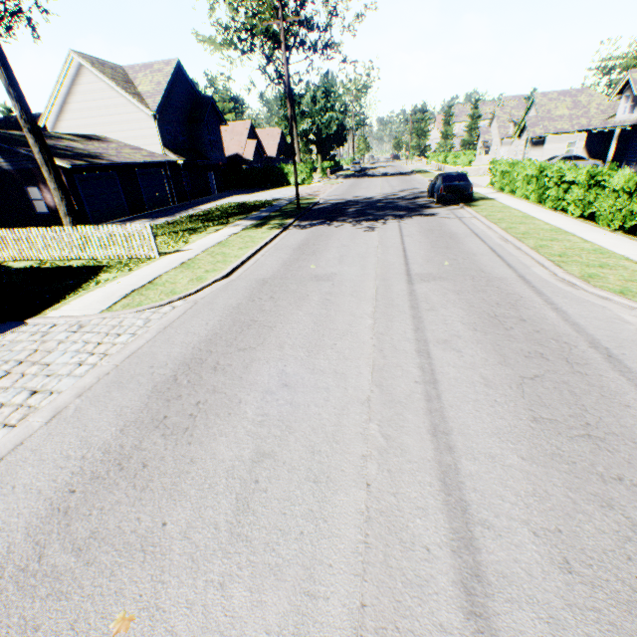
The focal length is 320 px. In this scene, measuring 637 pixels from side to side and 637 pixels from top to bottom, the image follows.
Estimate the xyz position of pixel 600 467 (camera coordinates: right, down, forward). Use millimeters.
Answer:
(2871, 1514, 3240)

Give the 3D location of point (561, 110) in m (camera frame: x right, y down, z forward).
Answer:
(27.34, -23.31, 35.78)

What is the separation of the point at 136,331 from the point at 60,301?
3.91m

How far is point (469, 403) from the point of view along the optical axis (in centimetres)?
416

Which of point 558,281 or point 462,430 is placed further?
point 558,281

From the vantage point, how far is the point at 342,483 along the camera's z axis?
3.29 metres

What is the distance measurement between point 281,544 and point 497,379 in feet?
11.6

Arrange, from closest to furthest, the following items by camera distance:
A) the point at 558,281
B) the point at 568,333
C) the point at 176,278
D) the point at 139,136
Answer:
the point at 568,333, the point at 558,281, the point at 176,278, the point at 139,136

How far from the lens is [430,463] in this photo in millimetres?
3424

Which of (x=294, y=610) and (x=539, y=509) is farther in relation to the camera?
(x=539, y=509)

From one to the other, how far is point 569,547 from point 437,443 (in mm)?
1325

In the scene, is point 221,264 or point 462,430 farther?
point 221,264

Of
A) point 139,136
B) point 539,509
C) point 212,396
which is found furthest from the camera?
point 139,136

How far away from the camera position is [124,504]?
324cm

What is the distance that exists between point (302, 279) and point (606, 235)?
10.1 m

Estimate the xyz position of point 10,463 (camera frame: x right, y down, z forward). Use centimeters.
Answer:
(-367, 172, 379)

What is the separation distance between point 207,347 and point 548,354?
5.72m

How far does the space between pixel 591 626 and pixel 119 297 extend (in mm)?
9733

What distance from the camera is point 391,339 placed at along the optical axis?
569cm

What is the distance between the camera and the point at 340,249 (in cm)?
1138

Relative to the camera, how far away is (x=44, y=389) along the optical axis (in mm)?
5035

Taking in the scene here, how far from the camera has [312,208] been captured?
68.4 ft

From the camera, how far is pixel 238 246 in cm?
1241
